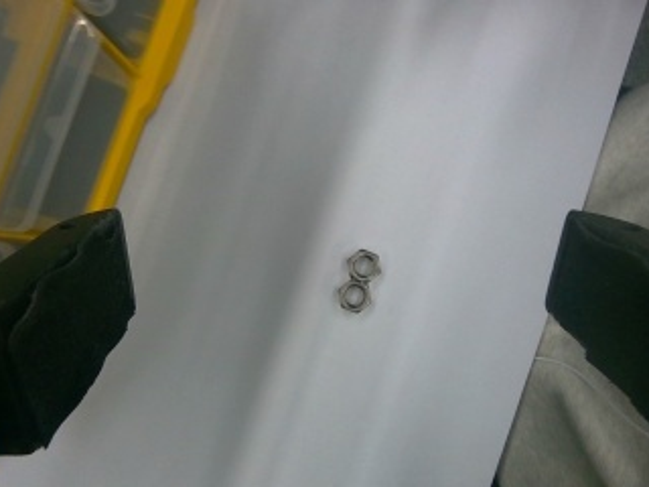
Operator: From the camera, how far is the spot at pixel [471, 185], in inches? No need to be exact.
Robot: 12 in
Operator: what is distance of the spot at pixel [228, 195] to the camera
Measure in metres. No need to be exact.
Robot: 0.32 m
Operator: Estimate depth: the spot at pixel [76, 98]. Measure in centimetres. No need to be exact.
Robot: 23 cm
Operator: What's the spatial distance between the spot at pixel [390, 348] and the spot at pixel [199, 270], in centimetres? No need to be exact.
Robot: 15 cm
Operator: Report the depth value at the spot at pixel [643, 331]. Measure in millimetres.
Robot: 69 mm
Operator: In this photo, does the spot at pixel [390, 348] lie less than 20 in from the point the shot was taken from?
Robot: yes
